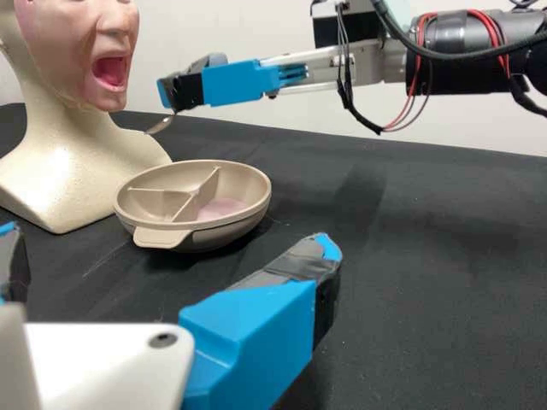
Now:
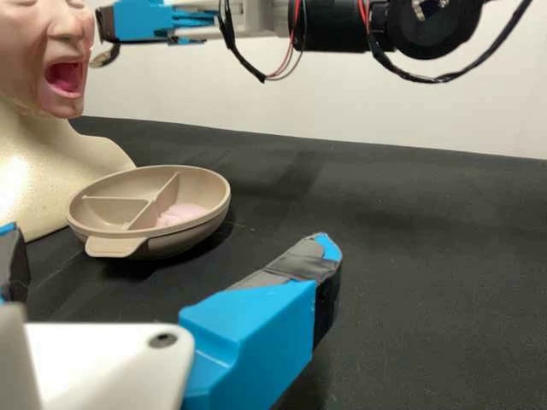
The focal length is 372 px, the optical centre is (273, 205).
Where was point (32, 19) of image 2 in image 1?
[82, 14]
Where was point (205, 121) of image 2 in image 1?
[236, 117]
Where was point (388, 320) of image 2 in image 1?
[433, 323]
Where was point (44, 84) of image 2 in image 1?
[90, 78]
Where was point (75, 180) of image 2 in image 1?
[115, 172]
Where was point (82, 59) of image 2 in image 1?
[127, 53]
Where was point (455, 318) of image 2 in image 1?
[503, 323]
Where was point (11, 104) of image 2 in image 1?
[57, 97]
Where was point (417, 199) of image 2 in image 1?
[457, 200]
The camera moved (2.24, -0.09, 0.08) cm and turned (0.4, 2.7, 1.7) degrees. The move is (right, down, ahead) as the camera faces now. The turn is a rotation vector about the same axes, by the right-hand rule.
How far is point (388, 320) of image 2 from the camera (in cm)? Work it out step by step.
Match in image 1: (433, 323)
Lens distortion: small
Without the rotation = (433, 323) rotated by (-0.4, -2.7, -1.7) degrees = (416, 319)
Parallax in x = 416 - 388 = 28 px
Pixels from centre = 416 - 273 = 143 px
Depth = (focal length × move right - pixels from centre × move ahead) / parallax = (372 × 2.24 - 143 × 0.08) / 28 = (833.28 - 11.44) / 28 = 821.84 / 28 = 29.4 cm
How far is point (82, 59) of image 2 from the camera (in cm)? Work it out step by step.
Match in image 1: (127, 53)
Lens distortion: small
Without the rotation = (127, 53) rotated by (-0.4, -2.7, -1.7) degrees = (102, 58)
Parallax in x = 102 - 82 = 20 px
Pixels from centre = 102 - 273 = -171 px
Depth = (focal length × move right - pixels from centre × move ahead) / parallax = (372 × 2.24 - (-171) × 0.08) / 20 = (833.28 - (-13.68)) / 20 = 846.96 / 20 = 42.3 cm
